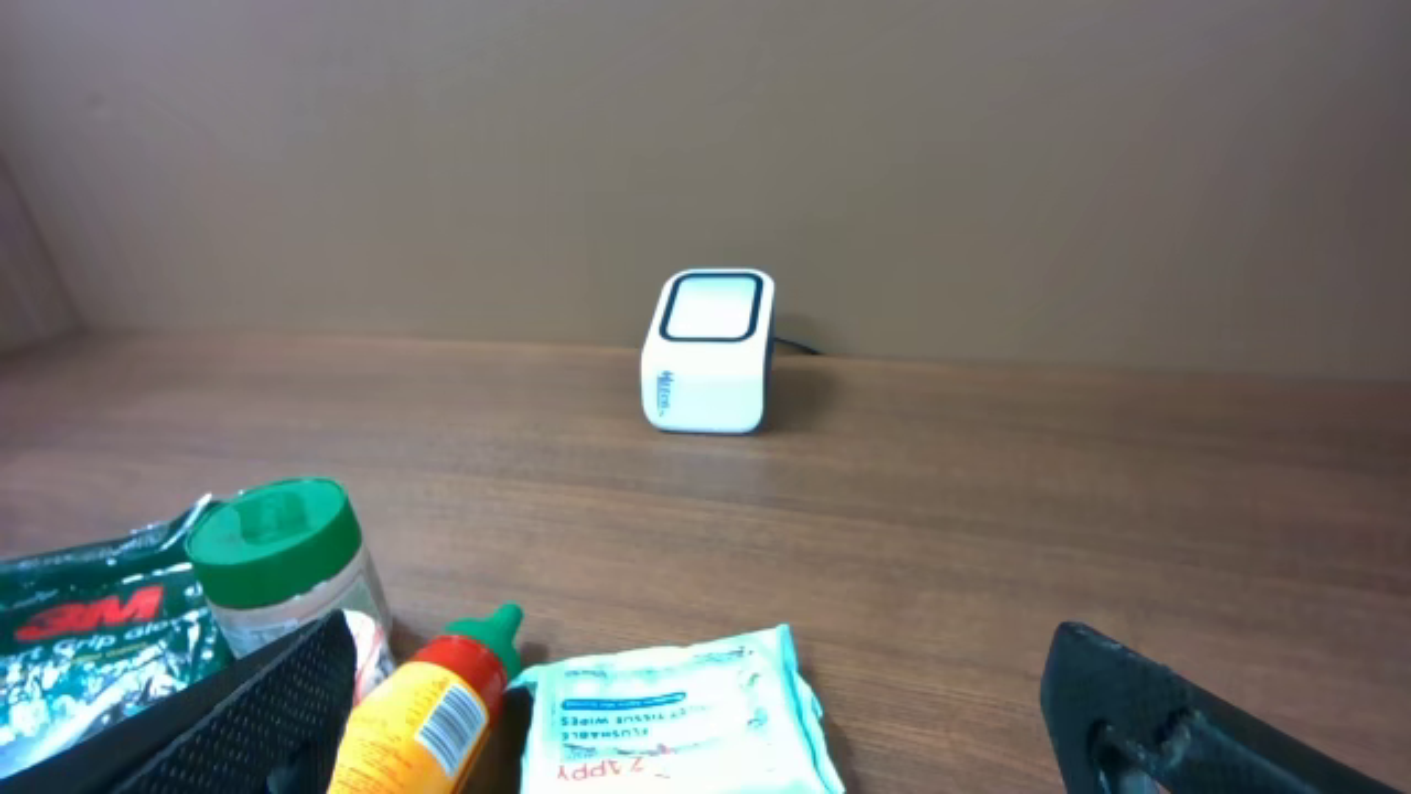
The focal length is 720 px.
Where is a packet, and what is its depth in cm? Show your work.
Pixel: (658, 717)
Endpoints: (532, 726), (821, 708)
Size in pixels = sqrt((821 - 532)**2 + (726 - 708)**2) = 290 px
Actual size ~ 11.0 cm
Depth = focal length * actual size / size in pixels = 720 * 11.0 / 290 = 27.3 cm
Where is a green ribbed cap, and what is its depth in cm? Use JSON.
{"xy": [272, 543], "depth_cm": 29.7}
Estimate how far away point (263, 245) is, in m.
0.76
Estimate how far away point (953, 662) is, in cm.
32.0
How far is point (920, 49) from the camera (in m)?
0.51
